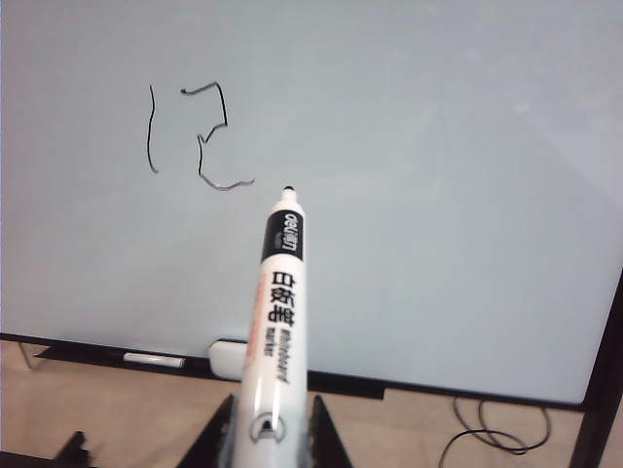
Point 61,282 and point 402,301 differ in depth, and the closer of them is point 402,301.
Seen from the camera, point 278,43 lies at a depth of 49.5 cm.
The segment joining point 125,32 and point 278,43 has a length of 18.8 cm.
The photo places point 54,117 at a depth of 59.6 cm.
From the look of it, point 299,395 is 9.4 cm from the camera.
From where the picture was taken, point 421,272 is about 58.4 cm away.
